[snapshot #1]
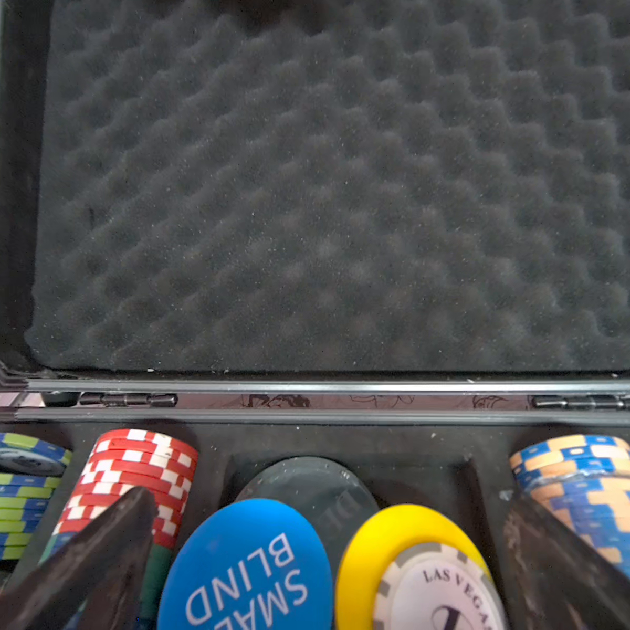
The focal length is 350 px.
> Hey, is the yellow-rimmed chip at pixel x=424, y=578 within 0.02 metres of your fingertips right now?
no
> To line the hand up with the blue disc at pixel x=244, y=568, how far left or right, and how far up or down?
Go 0.025 metres to the left and 0.022 metres down.
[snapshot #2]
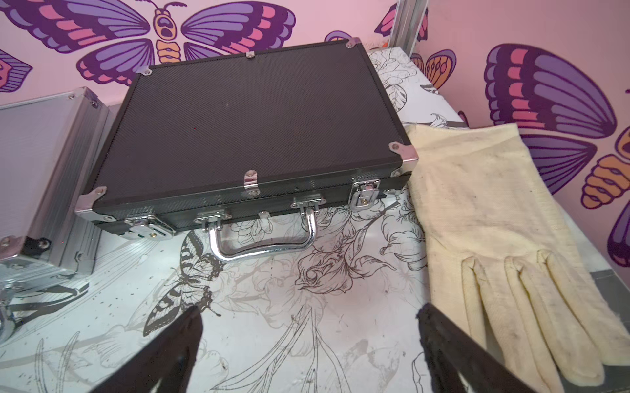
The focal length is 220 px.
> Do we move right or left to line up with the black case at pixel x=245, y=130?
It's left for the black case at pixel x=245, y=130.
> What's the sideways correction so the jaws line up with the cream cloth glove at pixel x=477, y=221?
Close to 0.154 metres to the right.
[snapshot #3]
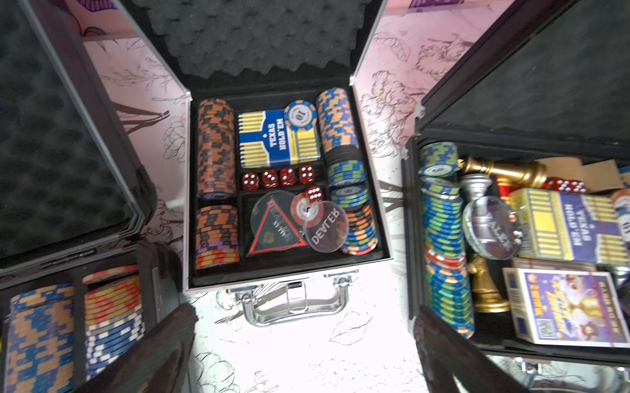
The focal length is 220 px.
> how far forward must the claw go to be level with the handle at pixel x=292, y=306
Roughly 0.093 metres.
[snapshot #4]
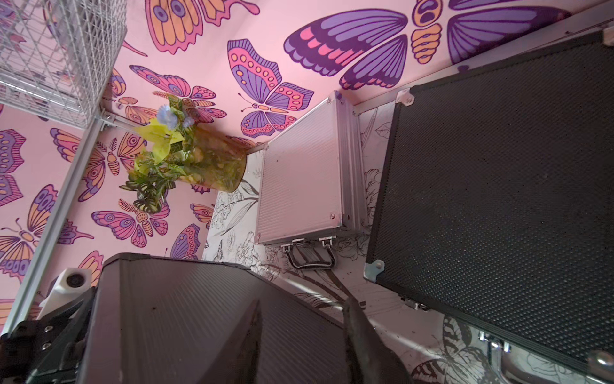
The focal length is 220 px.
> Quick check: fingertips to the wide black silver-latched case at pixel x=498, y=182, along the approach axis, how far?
Estimated 0.087 metres.
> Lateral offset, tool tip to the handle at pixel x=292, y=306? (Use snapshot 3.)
Roughly 0.013 metres to the left.
